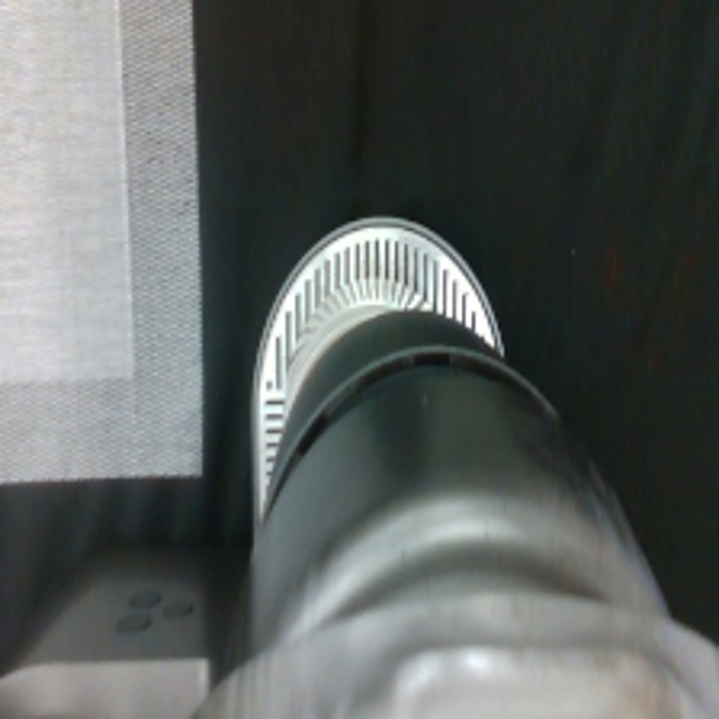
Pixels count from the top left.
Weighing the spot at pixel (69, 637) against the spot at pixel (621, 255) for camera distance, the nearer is the spot at pixel (69, 637).
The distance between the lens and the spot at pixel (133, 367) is 48cm.
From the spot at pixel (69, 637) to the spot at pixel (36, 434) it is 13cm.
